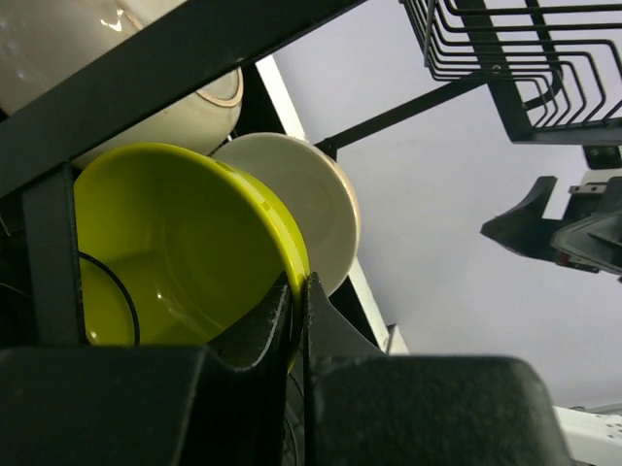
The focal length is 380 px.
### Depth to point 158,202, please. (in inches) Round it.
Relative to the camera, point 158,202 sits at a depth of 7 inches.

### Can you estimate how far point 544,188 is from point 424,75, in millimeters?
The segment joining point 424,75 and point 544,188 has a length of 400 millimeters.

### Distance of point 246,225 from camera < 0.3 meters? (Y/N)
Y.

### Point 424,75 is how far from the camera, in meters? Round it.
The estimated depth of point 424,75 from the camera is 0.75 meters.

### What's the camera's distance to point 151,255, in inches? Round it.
In this image, the depth of point 151,255 is roughly 7 inches.

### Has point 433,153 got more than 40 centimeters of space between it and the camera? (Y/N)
Y.

